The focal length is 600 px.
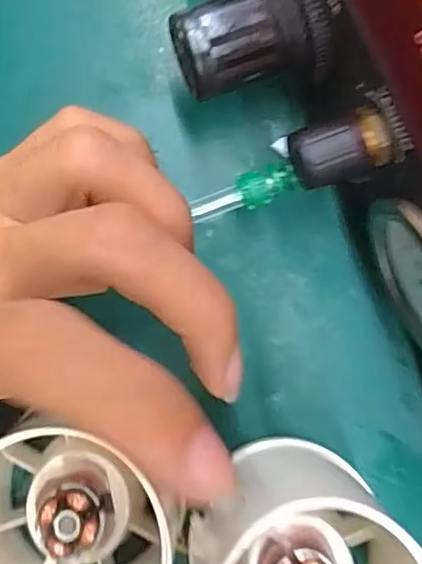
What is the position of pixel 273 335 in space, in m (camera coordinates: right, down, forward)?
(0.019, 0.014, 0.193)

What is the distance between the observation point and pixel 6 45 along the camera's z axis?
18.9 centimetres

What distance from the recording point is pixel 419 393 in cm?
19.4

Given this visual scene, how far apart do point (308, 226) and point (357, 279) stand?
22mm

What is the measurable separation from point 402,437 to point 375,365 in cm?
2.1

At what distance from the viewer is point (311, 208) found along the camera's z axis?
0.627 feet

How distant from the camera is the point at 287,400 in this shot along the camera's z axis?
0.192 metres

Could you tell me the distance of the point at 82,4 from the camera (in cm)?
19.1

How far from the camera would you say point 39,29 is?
19.1 centimetres

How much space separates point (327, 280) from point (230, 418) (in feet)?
0.167

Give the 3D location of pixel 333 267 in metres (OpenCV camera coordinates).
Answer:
(0.039, -0.007, 0.193)

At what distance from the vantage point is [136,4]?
0.191 metres

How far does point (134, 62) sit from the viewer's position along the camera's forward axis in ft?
0.628

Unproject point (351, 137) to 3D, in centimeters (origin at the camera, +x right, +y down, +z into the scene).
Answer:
(3.5, -3.6, 14.4)

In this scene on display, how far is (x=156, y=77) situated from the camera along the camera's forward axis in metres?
0.191

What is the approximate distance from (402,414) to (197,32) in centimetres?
12.8
